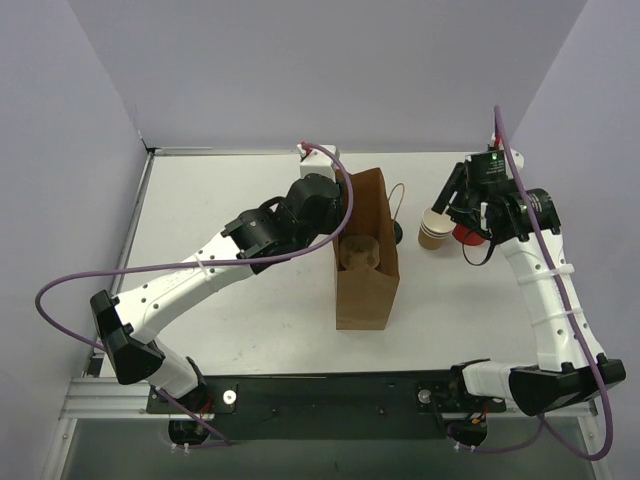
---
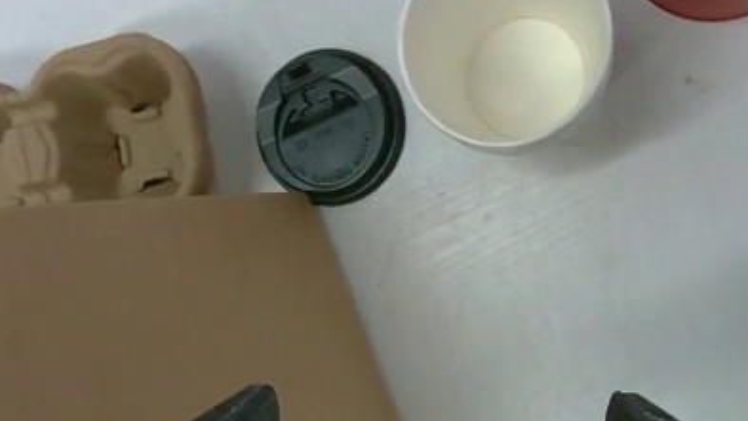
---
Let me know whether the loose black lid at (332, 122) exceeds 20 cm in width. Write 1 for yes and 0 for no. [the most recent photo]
0

